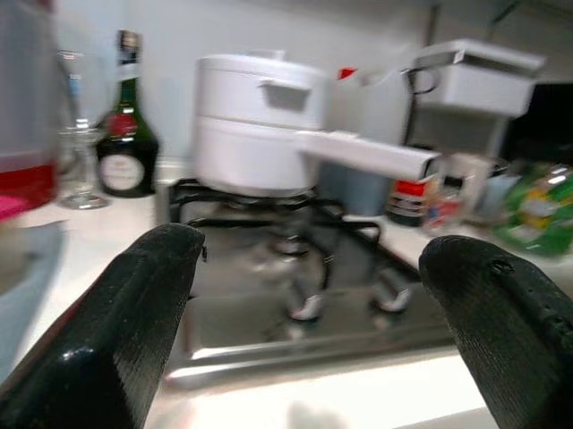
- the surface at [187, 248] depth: 88 millimetres
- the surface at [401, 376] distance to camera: 250 millimetres
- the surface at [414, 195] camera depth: 593 millimetres
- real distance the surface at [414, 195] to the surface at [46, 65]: 554 millimetres
